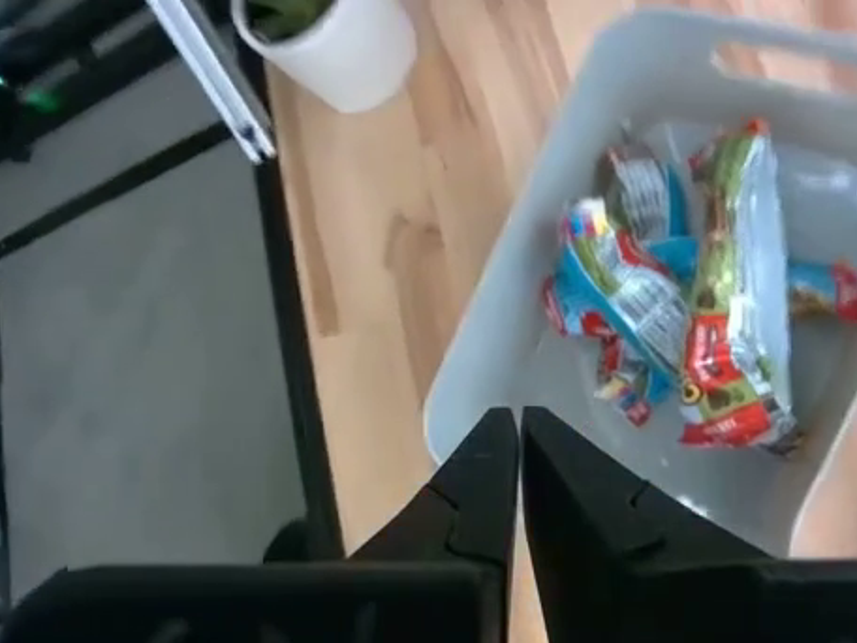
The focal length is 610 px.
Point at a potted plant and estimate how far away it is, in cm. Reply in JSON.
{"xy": [337, 44], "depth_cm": 30.9}
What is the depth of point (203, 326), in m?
1.50
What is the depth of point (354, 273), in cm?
35.8
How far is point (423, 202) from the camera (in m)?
0.35
